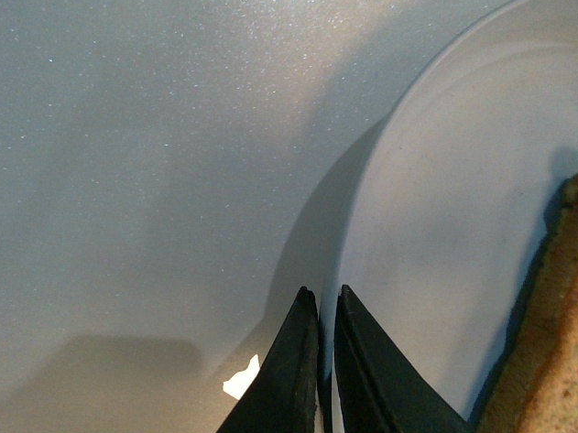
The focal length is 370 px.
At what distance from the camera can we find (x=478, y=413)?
4.70 inches

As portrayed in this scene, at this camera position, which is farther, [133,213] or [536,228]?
[536,228]

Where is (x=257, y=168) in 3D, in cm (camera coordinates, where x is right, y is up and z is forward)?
(-0.9, 1.4, 10.5)

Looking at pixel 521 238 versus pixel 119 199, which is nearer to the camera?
pixel 119 199

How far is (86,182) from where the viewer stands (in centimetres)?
9.9

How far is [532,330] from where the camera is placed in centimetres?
11.6

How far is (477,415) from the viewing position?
0.119m

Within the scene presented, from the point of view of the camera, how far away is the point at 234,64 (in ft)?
0.343

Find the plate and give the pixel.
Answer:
[437,225]

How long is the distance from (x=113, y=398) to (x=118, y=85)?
8.8 cm

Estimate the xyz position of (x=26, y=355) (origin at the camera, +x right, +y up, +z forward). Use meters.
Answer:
(-0.072, -0.038, 0.099)

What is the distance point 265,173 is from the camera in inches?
4.17

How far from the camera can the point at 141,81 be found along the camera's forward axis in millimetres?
100

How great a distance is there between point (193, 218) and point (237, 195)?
0.046ft

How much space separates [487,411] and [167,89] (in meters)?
0.141

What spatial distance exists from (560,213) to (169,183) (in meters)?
0.130

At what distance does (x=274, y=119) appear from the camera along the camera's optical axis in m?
0.106
